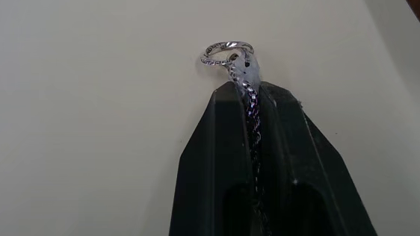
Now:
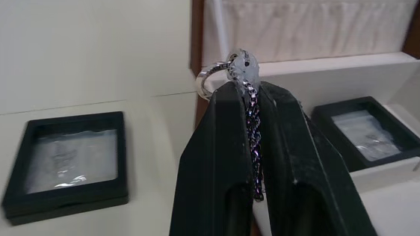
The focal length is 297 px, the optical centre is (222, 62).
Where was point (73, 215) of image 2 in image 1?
out of view
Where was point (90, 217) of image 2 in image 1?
out of view
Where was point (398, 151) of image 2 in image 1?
out of view
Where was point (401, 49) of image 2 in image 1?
out of view
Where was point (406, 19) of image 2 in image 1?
out of view
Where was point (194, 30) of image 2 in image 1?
out of view
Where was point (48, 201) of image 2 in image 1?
out of view
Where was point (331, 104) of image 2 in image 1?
out of view
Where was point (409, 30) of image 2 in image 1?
out of view
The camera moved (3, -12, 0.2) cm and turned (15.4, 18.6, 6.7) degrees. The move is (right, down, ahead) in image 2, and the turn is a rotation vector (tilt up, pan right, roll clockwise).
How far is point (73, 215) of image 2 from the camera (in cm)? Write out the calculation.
In image 1: out of view, so can't triangulate
Estimated depth ≈ 18.9 cm
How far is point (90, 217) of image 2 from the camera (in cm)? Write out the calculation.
In image 1: out of view, so can't triangulate
Estimated depth ≈ 18.9 cm
